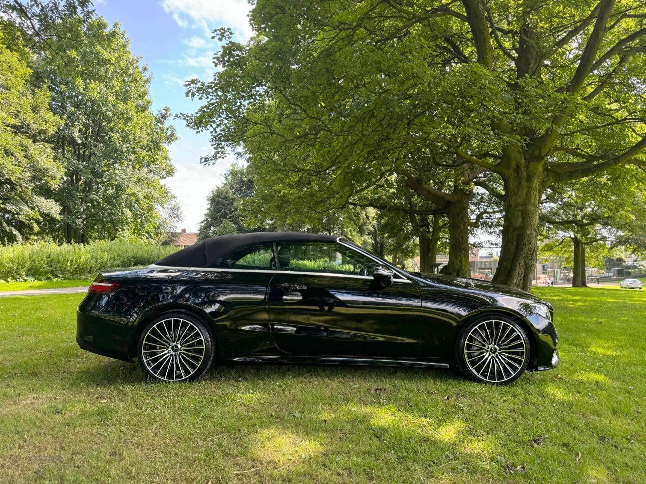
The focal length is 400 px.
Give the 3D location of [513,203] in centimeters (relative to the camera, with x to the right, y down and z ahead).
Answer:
(484, -99, 1013)

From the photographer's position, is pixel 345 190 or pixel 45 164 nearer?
pixel 345 190

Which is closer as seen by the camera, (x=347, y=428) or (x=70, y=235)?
(x=347, y=428)

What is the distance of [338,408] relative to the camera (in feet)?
11.0

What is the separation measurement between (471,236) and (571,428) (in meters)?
23.8

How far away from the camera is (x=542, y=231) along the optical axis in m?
23.9

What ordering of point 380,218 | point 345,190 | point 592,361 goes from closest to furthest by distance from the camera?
point 592,361
point 345,190
point 380,218

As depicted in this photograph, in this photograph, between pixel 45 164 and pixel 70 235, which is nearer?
pixel 45 164

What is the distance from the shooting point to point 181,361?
4062 millimetres

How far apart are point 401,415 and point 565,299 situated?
50.5ft

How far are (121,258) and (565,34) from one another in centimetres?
2411

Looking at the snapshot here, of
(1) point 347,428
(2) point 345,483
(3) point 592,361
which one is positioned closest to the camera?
(2) point 345,483

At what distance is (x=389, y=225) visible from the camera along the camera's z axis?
19.7m

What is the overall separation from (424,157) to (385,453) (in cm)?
1049

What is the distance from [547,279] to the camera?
77438mm

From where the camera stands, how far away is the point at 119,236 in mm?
30922

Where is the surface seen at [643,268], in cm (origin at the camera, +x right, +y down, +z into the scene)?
(4069, 334, 5056)

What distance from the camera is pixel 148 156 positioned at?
33.4 metres

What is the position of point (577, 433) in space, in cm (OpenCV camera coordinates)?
(192, 144, 301)

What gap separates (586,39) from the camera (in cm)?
1222

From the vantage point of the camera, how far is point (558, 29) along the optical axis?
1060cm

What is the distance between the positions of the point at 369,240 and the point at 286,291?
27.7 m

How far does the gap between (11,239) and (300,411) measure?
28.7 meters
